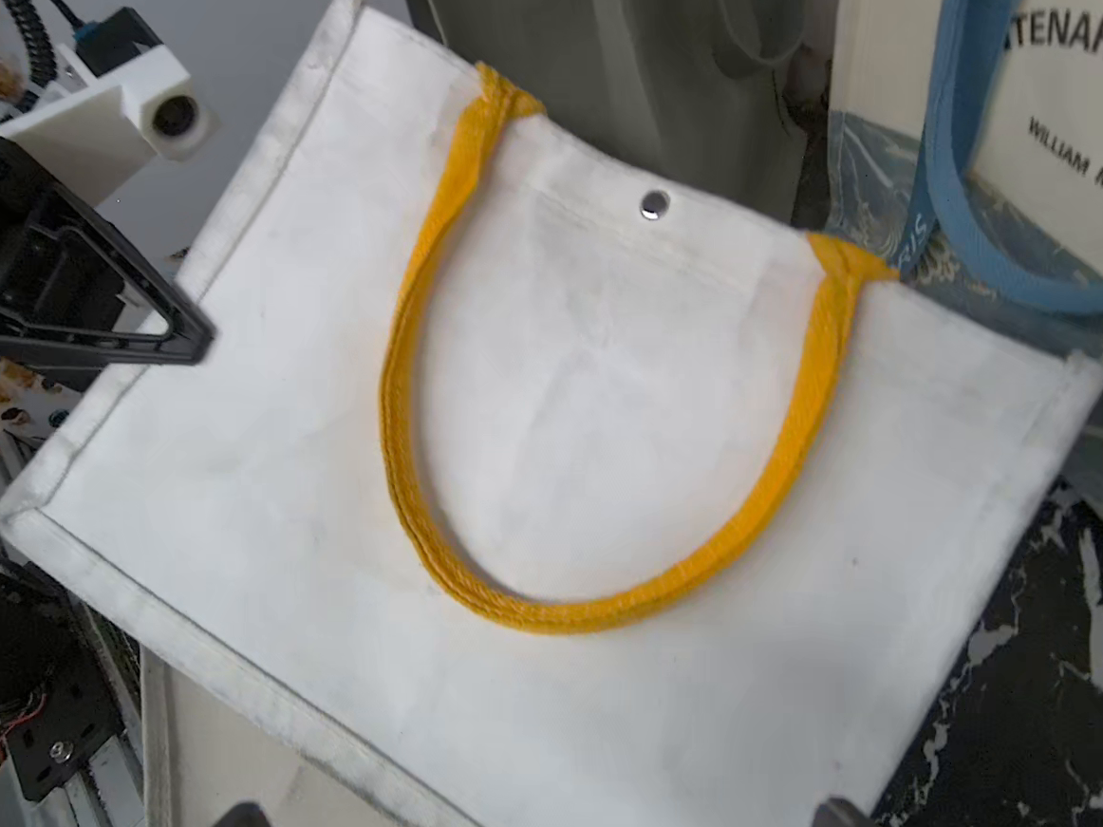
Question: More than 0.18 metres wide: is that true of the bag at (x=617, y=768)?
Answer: yes

